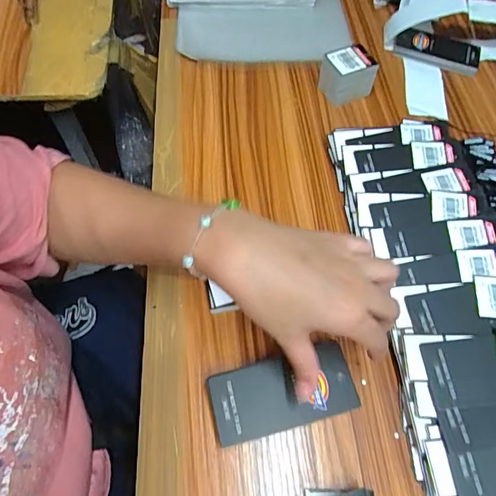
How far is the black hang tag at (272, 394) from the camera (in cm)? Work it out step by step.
Edge pixels: (212, 415), (350, 371)
Physical size ≈ 11.0 cm
Apparent size = √((350 − 212)² + (415 − 371)²) = 145 px
Focal length ≈ 390 px
Depth = focal length × physical size / apparent size = 390 × 11.0 / 145 = 29.6 cm
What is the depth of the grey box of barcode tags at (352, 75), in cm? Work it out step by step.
Edge pixels: (349, 45), (349, 103)
Physical size ≈ 6.7 cm
Apparent size = 103 − 45 = 58 px
Depth = focal length × physical size / apparent size = 390 × 6.7 / 58 = 45.1 cm
